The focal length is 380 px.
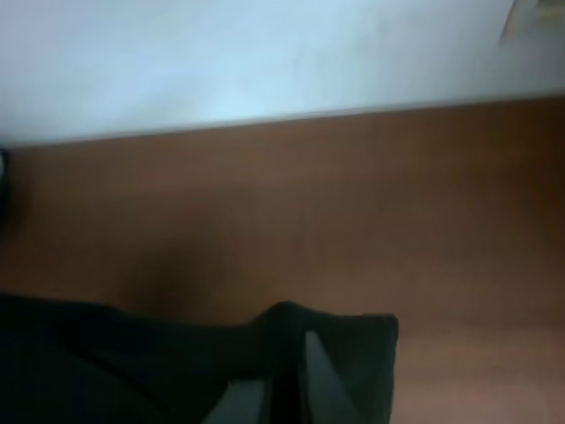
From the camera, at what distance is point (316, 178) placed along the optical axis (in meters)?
0.668

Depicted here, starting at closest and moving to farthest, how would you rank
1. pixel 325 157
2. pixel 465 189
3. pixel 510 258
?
pixel 510 258 < pixel 465 189 < pixel 325 157

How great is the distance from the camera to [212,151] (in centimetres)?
73.0

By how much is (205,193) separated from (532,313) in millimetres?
534

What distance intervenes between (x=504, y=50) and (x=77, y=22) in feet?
2.218

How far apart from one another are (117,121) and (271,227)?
0.390 m

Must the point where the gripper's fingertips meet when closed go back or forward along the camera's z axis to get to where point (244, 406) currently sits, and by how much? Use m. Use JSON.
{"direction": "back", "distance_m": 0.036}

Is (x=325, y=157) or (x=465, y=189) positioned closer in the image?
(x=465, y=189)

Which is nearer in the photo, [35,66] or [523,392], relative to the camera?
[523,392]

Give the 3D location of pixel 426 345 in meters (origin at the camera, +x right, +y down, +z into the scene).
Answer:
(0.193, 0.179, 0.510)

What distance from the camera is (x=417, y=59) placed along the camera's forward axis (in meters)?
0.634

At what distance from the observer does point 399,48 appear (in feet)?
2.020

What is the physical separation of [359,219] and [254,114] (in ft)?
0.970

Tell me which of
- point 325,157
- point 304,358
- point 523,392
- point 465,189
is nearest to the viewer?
point 304,358

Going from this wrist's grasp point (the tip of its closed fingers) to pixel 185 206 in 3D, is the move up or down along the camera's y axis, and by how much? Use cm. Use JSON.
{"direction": "up", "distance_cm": 4.4}

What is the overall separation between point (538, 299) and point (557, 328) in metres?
0.040

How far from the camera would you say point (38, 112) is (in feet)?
2.388

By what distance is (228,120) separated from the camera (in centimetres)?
75.6

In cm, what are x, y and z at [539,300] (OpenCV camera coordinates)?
(35.3, 12.2, 51.8)

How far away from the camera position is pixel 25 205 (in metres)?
0.725

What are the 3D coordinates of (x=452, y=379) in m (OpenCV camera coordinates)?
(0.218, 0.215, 0.486)

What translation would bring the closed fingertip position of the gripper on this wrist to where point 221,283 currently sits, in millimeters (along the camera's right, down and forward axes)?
(-94, 76, 500)

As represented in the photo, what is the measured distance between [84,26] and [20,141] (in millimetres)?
366

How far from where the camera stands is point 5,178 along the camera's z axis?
743 mm

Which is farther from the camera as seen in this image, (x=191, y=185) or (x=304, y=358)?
(x=191, y=185)

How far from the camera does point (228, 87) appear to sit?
0.681m

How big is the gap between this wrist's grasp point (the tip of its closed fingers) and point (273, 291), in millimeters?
490
